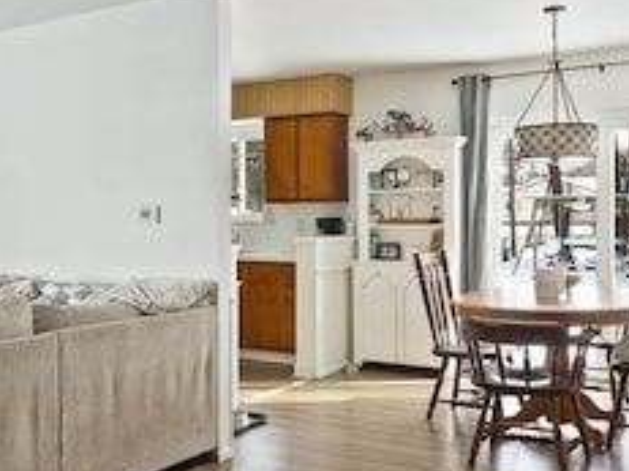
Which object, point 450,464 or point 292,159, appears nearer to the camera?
point 450,464

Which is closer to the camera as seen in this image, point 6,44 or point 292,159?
point 6,44

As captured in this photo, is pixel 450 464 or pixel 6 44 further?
pixel 6 44

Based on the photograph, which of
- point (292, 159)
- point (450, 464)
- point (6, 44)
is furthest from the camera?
point (292, 159)

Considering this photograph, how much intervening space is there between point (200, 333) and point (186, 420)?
433 millimetres

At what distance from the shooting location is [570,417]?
4.52m

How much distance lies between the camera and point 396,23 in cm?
530

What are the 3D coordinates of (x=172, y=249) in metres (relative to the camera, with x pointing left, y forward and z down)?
(0.80, 4.40, 0.07)

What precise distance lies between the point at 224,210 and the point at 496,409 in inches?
70.9

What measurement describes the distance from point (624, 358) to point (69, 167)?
131 inches

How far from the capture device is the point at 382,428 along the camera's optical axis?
15.8 ft

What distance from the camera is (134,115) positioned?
4517mm

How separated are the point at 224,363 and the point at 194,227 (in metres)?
0.74

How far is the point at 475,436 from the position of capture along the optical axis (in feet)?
14.1

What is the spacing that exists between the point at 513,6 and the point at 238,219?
345 cm

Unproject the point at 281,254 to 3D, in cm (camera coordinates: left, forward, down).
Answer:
(33, 732, 17)

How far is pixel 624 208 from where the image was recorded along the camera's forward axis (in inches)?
253

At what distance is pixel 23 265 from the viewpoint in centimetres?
504

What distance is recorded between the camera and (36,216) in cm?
495

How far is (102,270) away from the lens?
468cm

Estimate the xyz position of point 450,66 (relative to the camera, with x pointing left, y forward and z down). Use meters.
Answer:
(-1.08, 6.83, -1.40)

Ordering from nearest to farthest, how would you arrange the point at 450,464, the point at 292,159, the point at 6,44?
1. the point at 450,464
2. the point at 6,44
3. the point at 292,159

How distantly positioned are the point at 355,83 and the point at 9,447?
506 cm
